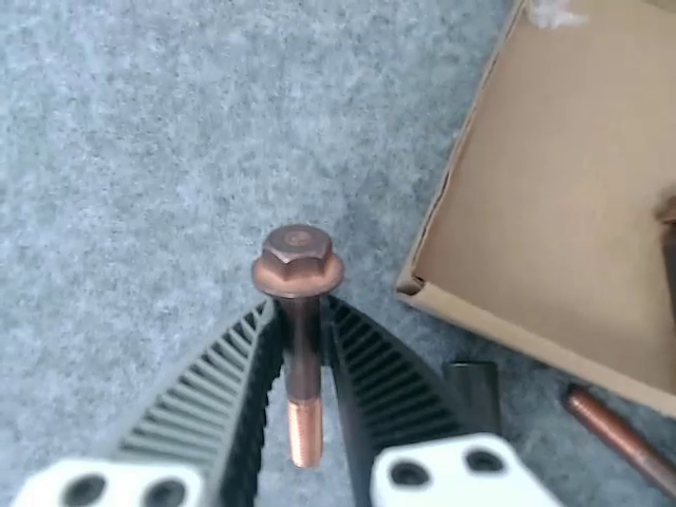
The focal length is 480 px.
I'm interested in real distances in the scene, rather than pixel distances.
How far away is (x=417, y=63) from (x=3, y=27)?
0.159 meters

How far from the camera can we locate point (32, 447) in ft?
0.524

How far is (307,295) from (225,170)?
3.42 inches

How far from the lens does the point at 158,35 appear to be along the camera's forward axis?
0.182m

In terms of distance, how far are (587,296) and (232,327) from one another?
13.0cm

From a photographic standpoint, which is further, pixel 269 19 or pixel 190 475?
pixel 269 19

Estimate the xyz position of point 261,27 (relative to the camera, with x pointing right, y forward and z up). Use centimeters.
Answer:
(-2.9, 18.4, 8.7)

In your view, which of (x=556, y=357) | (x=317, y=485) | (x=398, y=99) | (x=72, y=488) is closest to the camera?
(x=72, y=488)

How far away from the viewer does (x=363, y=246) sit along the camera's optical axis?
6.80 inches

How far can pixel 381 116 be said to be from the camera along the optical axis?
0.592ft

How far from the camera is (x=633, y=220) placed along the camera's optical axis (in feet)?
0.578

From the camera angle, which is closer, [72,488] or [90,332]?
[72,488]

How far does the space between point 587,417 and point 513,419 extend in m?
0.024

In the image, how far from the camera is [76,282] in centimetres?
16.8

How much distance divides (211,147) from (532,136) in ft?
0.390

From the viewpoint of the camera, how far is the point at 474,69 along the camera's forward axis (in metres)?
0.184

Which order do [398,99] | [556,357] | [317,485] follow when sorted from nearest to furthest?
[556,357]
[317,485]
[398,99]

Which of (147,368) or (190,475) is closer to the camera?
(190,475)

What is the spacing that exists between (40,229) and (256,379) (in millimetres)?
121

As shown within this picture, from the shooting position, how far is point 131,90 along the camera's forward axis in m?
0.178

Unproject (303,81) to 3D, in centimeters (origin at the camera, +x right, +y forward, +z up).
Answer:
(-1.3, 18.1, 6.6)

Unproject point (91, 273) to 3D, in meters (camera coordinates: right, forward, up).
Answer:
(-0.087, 0.168, -0.006)

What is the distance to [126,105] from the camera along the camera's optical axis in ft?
0.583
